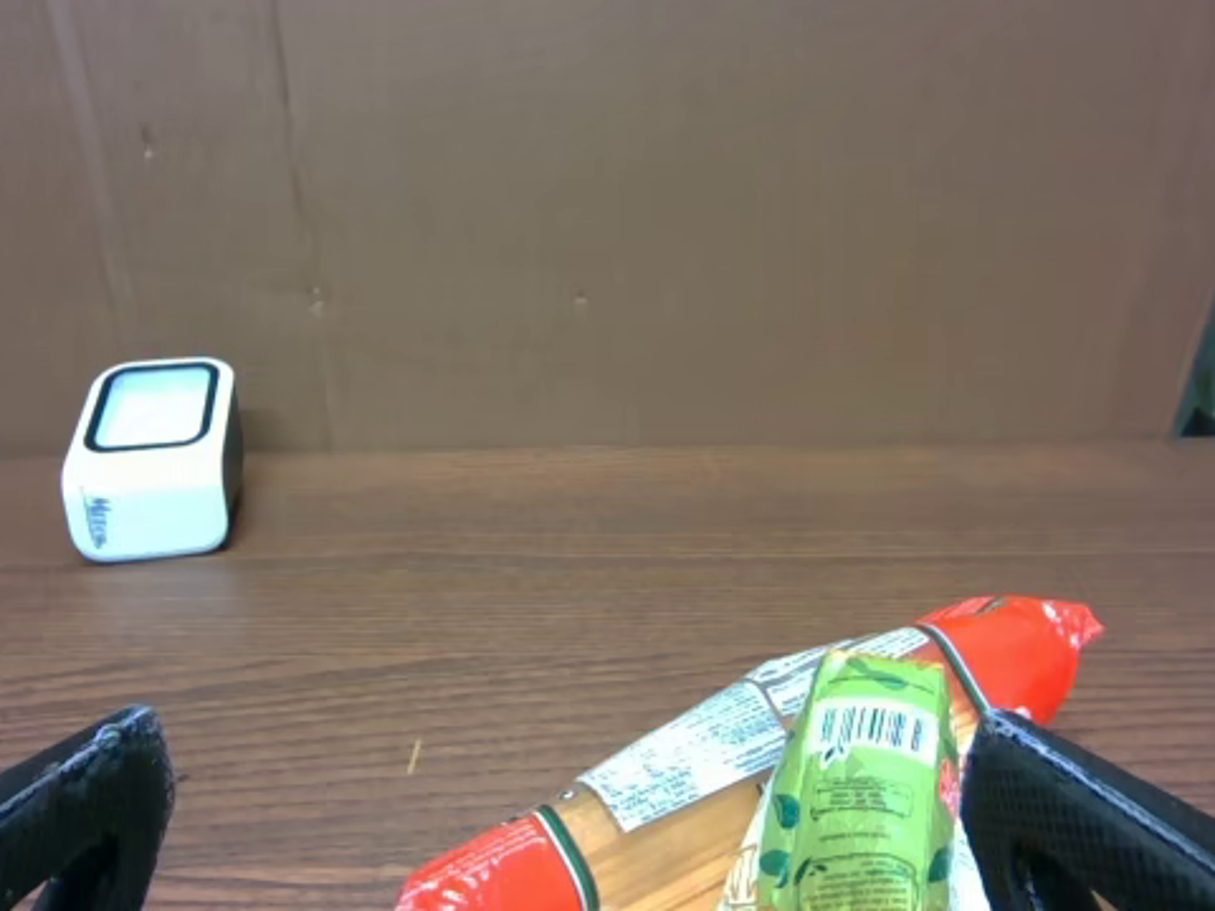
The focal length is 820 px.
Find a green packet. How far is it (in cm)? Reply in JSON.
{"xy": [864, 783], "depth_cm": 22.0}
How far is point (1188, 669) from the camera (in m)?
0.399
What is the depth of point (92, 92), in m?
0.544
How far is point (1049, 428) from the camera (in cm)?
65.3
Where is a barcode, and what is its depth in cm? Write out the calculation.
Pixel: (859, 722)
Edge pixels: (818, 722), (934, 735)
Apparent span = √((934 - 818)² + (735 - 722)²) = 117 px
Physical span ≈ 3.2 cm
Depth = focal length × physical span / apparent span = 820 × 3.2 / 117 = 22.4 cm
